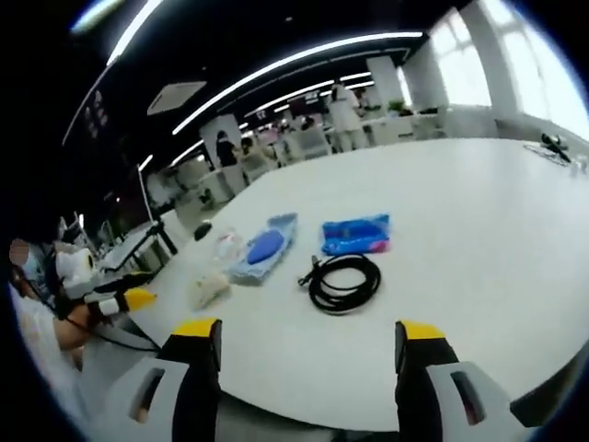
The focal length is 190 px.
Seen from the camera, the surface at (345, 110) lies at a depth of 233.2 cm.
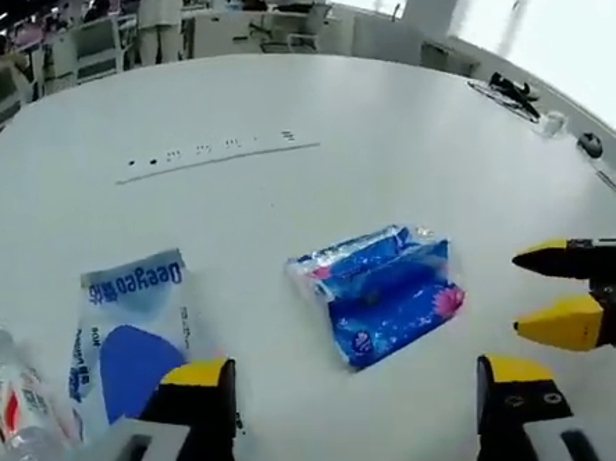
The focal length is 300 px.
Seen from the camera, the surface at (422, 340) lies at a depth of 21.4 cm.
